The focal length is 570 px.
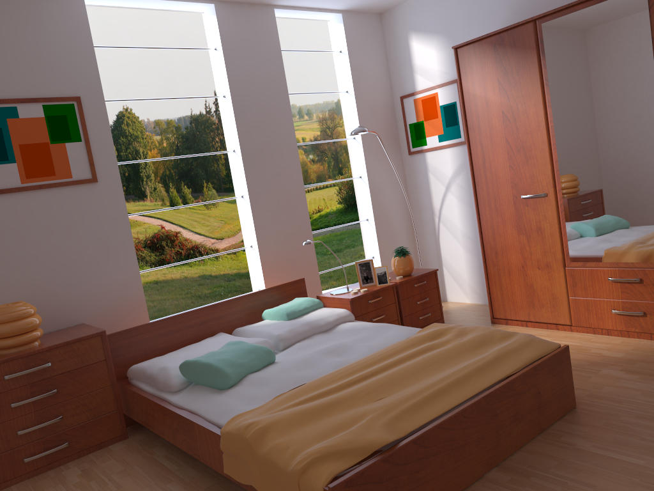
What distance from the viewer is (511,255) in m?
3.91

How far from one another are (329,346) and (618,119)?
6.76 ft

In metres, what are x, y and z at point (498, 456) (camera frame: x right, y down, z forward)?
(0.68, 0.83, 2.24)

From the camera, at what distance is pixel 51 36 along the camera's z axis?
331 centimetres

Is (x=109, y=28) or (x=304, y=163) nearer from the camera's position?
(x=109, y=28)

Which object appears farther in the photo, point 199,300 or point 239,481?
point 199,300

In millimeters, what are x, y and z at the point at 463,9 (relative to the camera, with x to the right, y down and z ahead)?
(1050, -1804, 4340)

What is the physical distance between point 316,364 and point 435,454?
98 cm

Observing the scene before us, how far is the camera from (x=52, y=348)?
2900 mm

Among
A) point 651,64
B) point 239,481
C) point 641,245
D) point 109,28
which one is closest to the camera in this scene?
point 239,481

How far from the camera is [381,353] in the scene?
2.76 metres

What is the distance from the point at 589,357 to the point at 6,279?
329 centimetres

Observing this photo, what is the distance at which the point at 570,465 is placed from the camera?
2.15 meters

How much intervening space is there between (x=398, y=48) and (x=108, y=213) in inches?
112

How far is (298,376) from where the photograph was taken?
2716 millimetres

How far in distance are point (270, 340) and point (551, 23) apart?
98.9 inches

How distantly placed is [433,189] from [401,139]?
0.57m

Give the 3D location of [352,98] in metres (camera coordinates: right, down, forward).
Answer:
(0.21, -1.25, 4.80)

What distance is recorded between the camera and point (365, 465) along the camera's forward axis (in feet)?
5.95

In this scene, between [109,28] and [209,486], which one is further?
[109,28]

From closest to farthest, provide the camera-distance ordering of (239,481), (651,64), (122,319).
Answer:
(239,481) → (651,64) → (122,319)

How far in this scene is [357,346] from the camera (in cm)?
307

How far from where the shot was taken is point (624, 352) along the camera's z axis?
125 inches
